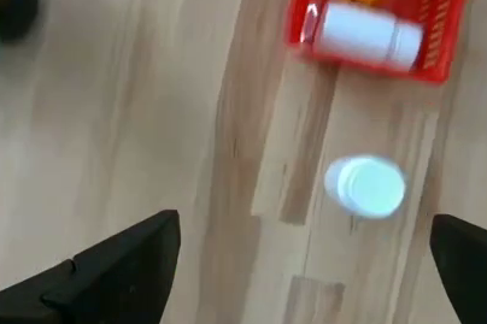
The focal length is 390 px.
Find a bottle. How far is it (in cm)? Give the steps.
Position in the image: (363, 176)
Edges: (357, 214), (372, 156)
Apparent size = sqrt((372 - 357)^2 + (214 - 156)^2) = 60 px
True size: about 3.8 cm
Depth = focal length * true size / apparent size = 390 * 3.8 / 60 = 24.7 cm
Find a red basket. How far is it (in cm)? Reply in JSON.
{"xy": [427, 0], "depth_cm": 29.8}
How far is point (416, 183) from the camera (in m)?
0.317
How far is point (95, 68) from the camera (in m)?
0.298
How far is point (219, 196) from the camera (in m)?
0.306
